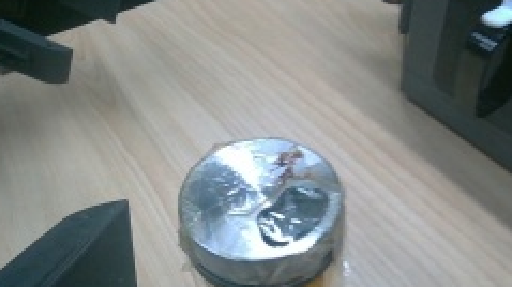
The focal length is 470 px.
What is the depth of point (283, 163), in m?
0.166
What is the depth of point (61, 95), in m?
0.374
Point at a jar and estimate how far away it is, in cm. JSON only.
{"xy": [262, 189], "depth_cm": 15.9}
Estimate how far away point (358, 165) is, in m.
0.302
